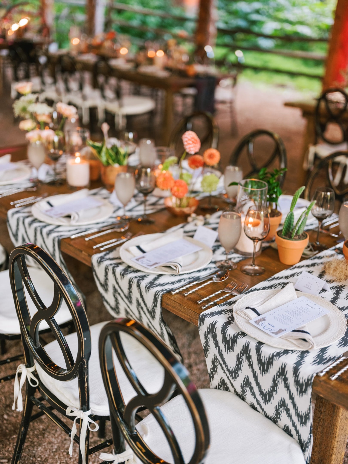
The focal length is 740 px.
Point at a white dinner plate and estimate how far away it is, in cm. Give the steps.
Position in the image: (186, 260)
Endpoints: (119, 251), (210, 259)
Span in pixels = sqrt((210 - 119)^2 + (259 - 251)^2) = 91 px
Physical span: about 28.2 cm
Distance from the camera = focal length * physical span / span in pixels = 740 * 28.2 / 91 = 229.3 cm
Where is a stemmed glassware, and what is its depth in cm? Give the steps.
Position in the image: (256, 235)
Endpoints: (252, 274), (259, 207)
Span in pixels = sqrt((259 - 252)^2 + (274 - 207)^2) = 67 px
Physical span: about 20.1 cm
Distance from the camera = focal length * physical span / span in pixels = 740 * 20.1 / 67 = 222.0 cm
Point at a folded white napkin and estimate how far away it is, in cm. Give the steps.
Position in the image: (275, 302)
Endpoints: (261, 299), (314, 346)
Span in pixels = sqrt((314 - 261)^2 + (346 - 299)^2) = 71 px
Physical span: about 19.0 cm
Distance from the camera = focal length * physical span / span in pixels = 740 * 19.0 / 71 = 198.0 cm
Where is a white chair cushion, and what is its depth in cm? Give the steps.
Position in the image: (95, 379)
Endpoints: (39, 376), (163, 369)
Span in pixels = sqrt((163 - 39)^2 + (376 - 369)^2) = 124 px
Physical span: about 35.5 cm
Distance from the camera = focal length * physical span / span in pixels = 740 * 35.5 / 124 = 211.9 cm
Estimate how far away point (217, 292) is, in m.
2.14
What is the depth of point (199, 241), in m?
2.40
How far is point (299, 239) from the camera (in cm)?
229.3
